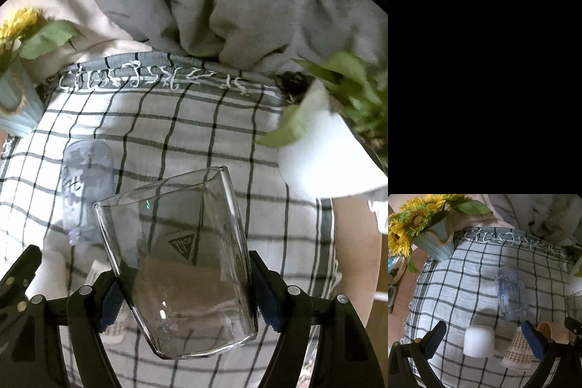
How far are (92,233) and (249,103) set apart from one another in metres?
0.302

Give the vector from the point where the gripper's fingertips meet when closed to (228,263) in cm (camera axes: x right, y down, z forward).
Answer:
(1.8, -1.2, -4.7)

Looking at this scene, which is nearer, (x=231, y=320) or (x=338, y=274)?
(x=231, y=320)

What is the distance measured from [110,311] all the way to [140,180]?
0.635 ft

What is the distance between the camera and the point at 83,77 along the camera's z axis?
0.269 m

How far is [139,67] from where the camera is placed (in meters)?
0.258

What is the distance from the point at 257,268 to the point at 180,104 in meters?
0.272

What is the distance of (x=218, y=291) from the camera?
3.02 inches

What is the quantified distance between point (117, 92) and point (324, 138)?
0.329 metres

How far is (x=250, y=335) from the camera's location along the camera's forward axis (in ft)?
0.230

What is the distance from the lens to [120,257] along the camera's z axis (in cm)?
8.0

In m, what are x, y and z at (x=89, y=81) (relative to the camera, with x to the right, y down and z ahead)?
(-0.207, -0.233, 0.276)

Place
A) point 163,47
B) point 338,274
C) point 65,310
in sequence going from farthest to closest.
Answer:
point 163,47 > point 338,274 > point 65,310

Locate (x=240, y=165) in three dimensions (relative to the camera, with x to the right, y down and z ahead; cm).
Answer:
(6.6, -4.1, 25.3)

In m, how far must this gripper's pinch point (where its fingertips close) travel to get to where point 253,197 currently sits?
0.147

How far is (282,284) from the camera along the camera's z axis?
74 millimetres

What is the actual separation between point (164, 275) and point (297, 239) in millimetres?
223

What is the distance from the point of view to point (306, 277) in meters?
0.214

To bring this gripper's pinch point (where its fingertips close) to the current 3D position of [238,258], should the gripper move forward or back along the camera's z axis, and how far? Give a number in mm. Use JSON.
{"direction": "back", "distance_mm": 45}

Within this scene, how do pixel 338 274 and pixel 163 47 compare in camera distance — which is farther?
pixel 163 47

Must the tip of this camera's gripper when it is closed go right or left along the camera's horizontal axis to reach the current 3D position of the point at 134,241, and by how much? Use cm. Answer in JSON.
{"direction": "left", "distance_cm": 2.5}

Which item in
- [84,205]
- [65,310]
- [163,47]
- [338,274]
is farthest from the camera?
[163,47]

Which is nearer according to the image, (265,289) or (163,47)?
(265,289)

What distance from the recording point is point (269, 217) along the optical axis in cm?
23.6

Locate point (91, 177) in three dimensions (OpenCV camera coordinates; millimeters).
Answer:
(-112, -19, 178)

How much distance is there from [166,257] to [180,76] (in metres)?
0.299

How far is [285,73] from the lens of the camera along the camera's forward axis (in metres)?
0.241
